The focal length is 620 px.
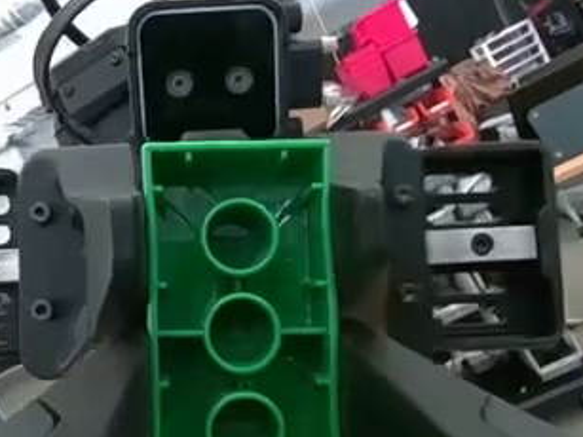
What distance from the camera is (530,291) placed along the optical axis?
0.192 m

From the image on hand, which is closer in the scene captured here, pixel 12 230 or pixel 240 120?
pixel 12 230

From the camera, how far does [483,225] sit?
0.187m

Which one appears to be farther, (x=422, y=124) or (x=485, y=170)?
(x=422, y=124)

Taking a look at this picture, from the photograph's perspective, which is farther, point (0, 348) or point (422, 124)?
point (422, 124)

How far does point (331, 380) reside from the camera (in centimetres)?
10.0

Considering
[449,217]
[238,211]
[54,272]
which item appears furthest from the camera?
[449,217]

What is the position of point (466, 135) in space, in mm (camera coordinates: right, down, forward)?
(560, -271, 2184)

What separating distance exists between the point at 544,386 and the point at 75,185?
7.539ft

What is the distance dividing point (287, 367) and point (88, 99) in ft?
0.596

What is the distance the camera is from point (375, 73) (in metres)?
2.169

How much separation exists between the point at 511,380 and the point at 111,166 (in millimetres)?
2299

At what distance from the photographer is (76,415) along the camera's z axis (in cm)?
6.5

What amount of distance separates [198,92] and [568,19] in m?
4.903

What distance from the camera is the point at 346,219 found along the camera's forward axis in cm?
11.0

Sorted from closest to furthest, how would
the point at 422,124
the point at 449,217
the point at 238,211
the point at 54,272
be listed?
the point at 238,211 → the point at 54,272 → the point at 449,217 → the point at 422,124

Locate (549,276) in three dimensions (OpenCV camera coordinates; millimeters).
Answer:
(72, 17, 190)

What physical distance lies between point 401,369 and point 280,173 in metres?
0.041

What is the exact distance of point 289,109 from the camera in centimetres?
20.3

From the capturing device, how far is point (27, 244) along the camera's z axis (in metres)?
0.153

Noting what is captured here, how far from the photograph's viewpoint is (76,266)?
0.152 m

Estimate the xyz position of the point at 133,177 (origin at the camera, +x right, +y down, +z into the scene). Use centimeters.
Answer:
(-4.0, -1.0, 15.1)

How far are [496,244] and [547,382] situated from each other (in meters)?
2.228
